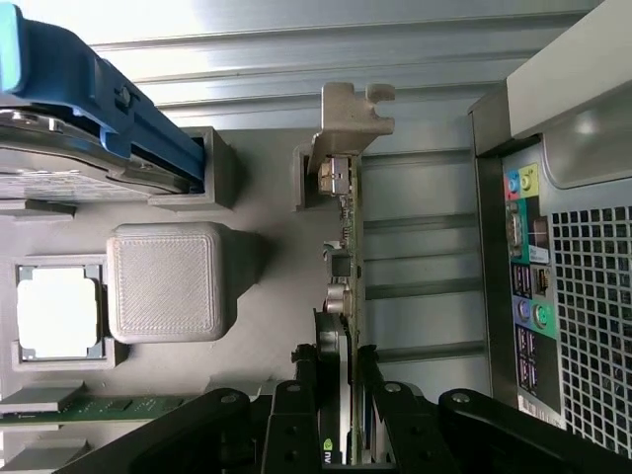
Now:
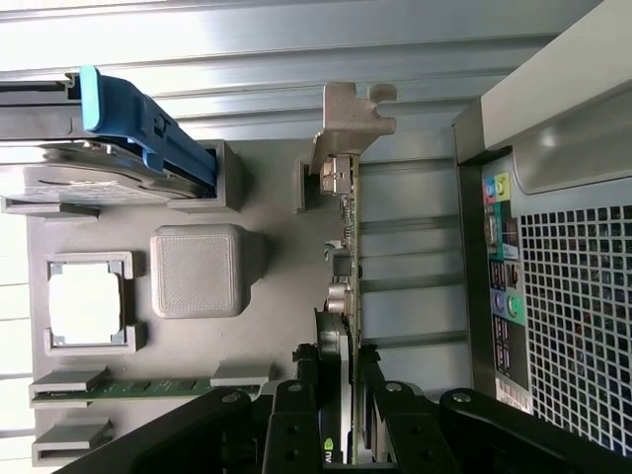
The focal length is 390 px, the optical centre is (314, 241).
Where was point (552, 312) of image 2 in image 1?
[593, 325]
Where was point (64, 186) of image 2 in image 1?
[14, 176]
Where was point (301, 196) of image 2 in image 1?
[301, 192]
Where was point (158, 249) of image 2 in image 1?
[116, 253]
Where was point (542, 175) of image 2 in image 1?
[579, 166]
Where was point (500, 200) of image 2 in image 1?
[525, 197]
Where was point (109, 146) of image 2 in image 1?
[51, 120]
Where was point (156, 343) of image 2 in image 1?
[138, 356]
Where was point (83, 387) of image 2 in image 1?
[54, 408]
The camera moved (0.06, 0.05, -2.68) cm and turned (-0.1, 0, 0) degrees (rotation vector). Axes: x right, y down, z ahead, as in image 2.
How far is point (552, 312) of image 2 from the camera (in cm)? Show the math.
Same point in image 1: (593, 325)
Lens distortion: small
Corrected for the turn = (593, 325) rotated by (0.1, 0, 0) degrees = (593, 324)
Disparity in x = 593 - 552 = 41 px
Pixels from centre = 593 - 314 = 279 px
Depth = (focal length × move right - pixels from centre × move ahead) / disparity = (390 × 0.06 - 279 × (-2.68)) / 41 = (23.4 - (-747.72)) / 41 = 771.12 / 41 = 18.8 cm
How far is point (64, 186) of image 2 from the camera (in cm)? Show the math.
Same point in image 1: (14, 176)
Lens distortion: small
Corrected for the turn = (14, 176) rotated by (0.1, 0, 0) degrees = (14, 175)
Disparity in x = 14 - 64 = -50 px
Pixels from centre = 14 - 314 = -300 px
Depth = (focal length × move right - pixels from centre × move ahead) / disparity = (390 × 0.06 - (-300) × (-2.68)) / (-50) = (23.4 - 804) / (-50) = -780.6 / (-50) = 15.6 cm
